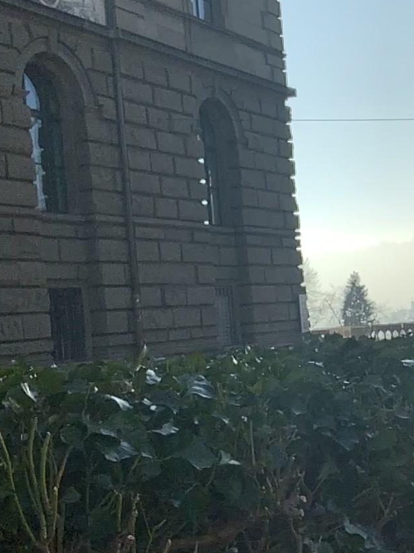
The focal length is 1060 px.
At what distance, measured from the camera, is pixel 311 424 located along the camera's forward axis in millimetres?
1801

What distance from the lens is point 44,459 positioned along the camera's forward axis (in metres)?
1.22

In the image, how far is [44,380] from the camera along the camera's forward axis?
1.28m

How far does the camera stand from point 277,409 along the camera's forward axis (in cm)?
171

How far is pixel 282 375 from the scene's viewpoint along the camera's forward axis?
184 cm

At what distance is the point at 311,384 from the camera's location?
6.19 ft
